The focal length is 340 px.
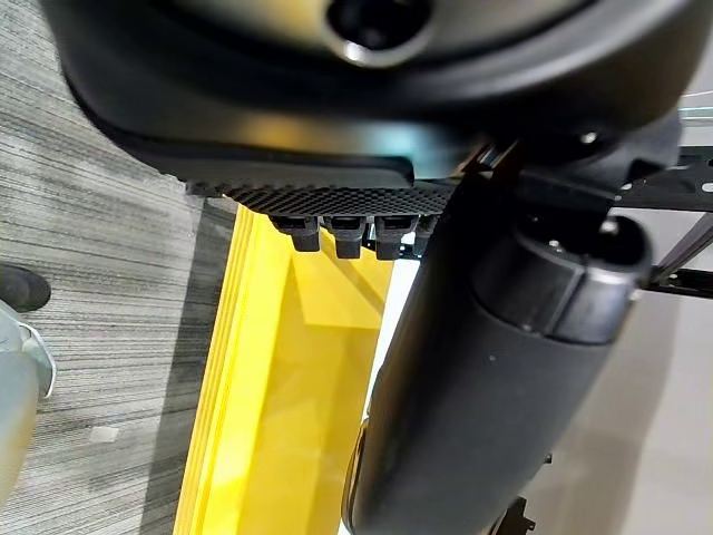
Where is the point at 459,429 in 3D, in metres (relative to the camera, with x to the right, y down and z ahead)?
(0.016, 0.028, 0.063)

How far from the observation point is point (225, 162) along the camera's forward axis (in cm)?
5.6

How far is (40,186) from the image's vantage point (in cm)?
47.2

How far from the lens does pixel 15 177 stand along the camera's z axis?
450 mm

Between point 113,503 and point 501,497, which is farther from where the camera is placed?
point 113,503

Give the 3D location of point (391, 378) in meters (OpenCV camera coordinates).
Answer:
(0.004, 0.020, 0.070)

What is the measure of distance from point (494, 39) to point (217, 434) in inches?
23.90

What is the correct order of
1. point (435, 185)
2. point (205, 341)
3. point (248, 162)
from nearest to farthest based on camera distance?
point (248, 162), point (435, 185), point (205, 341)

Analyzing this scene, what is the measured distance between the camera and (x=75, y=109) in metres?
0.49

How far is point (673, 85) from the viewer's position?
1.65 inches

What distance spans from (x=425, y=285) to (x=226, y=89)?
4.3 cm

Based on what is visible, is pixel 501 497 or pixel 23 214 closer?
pixel 501 497

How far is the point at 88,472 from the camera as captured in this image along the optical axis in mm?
571

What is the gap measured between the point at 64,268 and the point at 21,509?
385 mm

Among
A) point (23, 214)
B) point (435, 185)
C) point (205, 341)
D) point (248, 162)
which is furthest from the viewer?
point (205, 341)

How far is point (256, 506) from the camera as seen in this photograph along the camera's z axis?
614mm

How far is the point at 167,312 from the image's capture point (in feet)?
2.08

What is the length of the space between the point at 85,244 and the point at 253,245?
10.27 inches

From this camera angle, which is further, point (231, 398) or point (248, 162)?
point (231, 398)

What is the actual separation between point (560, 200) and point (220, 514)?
2.287 feet

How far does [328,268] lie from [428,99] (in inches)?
24.57

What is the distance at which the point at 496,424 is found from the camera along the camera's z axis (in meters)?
0.06

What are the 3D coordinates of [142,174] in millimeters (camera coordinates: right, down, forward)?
(-389, -178, 564)
